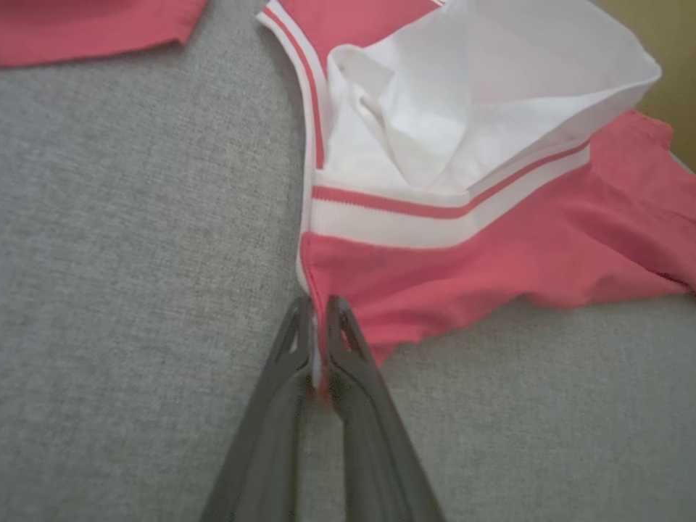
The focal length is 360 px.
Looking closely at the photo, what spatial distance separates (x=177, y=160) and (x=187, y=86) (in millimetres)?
32

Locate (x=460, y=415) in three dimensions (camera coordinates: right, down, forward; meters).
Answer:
(0.040, 0.055, 0.126)

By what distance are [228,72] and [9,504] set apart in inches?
5.68

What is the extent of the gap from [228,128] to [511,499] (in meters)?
0.17

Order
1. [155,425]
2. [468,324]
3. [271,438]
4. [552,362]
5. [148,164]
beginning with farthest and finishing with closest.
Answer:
[552,362] → [468,324] → [148,164] → [155,425] → [271,438]

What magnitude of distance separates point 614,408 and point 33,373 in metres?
0.22

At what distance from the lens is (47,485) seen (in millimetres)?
70

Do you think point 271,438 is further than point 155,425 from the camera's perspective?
No

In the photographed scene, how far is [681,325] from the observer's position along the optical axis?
224mm

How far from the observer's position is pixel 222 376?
9.4 cm

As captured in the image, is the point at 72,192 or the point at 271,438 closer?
the point at 271,438

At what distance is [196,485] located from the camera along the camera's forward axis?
84mm

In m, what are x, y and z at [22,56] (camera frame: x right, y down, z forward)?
(-0.096, -0.061, 0.095)

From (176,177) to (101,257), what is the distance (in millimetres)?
33

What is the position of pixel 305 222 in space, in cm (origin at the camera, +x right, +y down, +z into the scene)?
(-1.3, -1.1, 10.7)

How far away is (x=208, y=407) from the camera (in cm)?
9.0

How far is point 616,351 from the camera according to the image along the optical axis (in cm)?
18.1

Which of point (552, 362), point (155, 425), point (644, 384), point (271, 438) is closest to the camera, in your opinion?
point (271, 438)

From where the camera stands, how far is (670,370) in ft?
0.66

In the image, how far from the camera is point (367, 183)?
0.10 m

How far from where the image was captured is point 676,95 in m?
0.57

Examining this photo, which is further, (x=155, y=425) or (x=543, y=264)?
(x=543, y=264)

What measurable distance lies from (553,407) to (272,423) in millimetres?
133
